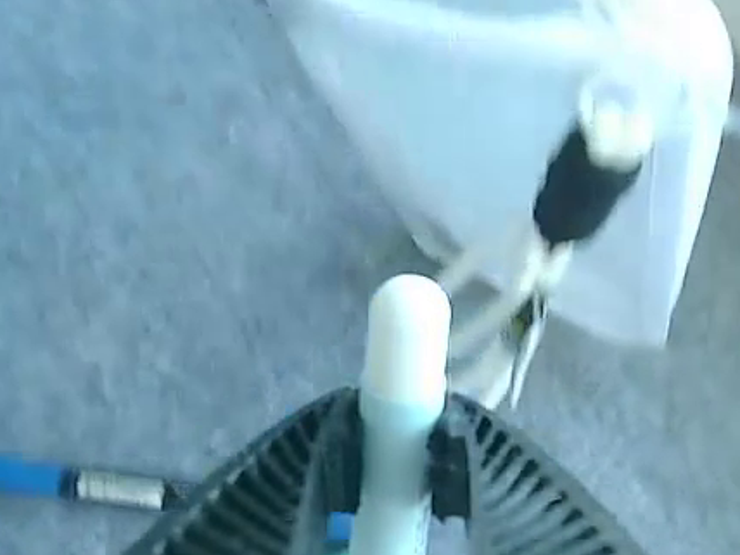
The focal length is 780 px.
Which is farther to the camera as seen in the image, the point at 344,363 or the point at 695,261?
the point at 695,261

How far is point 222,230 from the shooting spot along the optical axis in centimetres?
34.4

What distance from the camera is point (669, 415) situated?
33.9 cm

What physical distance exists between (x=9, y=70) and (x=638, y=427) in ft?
1.05

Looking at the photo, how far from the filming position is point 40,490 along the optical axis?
0.28 metres

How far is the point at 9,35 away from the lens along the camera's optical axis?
37.6 cm

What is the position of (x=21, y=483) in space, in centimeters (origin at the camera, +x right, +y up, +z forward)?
(-11.7, -6.9, 27.9)

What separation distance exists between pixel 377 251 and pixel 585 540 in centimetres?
26.6

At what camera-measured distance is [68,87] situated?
36.7 centimetres

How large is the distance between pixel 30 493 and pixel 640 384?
24.7 cm

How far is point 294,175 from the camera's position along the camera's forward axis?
14.50 inches

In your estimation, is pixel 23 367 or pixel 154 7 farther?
pixel 154 7

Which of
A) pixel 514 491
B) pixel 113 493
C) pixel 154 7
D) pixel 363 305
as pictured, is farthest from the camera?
pixel 154 7

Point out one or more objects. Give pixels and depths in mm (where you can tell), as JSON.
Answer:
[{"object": "white pen", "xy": [403, 334]}, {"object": "blue pen", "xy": [61, 483], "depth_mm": 279}, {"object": "pouch", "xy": [478, 71]}]

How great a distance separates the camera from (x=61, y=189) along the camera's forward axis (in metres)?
0.34

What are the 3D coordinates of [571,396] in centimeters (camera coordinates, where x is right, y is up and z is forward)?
(8.8, -5.2, 33.5)

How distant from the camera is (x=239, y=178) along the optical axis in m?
0.36

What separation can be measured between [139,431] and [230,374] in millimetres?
38
